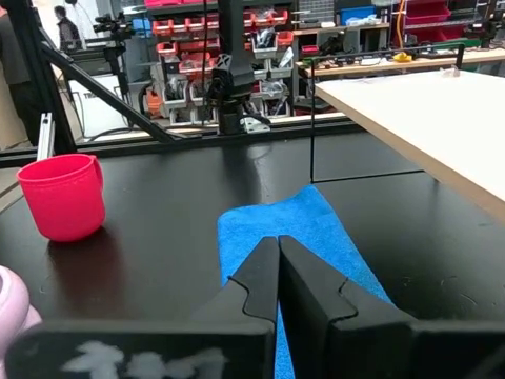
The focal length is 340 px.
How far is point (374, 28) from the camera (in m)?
3.478
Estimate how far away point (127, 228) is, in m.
0.444
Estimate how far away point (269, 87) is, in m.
2.264
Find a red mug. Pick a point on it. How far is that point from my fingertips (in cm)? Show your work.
Where the fingertips would meet: at (275, 249), depth ≈ 10.9 cm
Red mug: at (62, 179), depth ≈ 38.4 cm
Ahead = object depth - fingertip depth = 38.4 - 10.9 = 27.5 cm
Right of the fingertips ≈ -21.5 cm
Down from the fingertips ≈ -3.2 cm
Distance = √(ahead² + right² + down²) = √(27.5² + (-21.5)² + (-3.2)²) = 35.1 cm
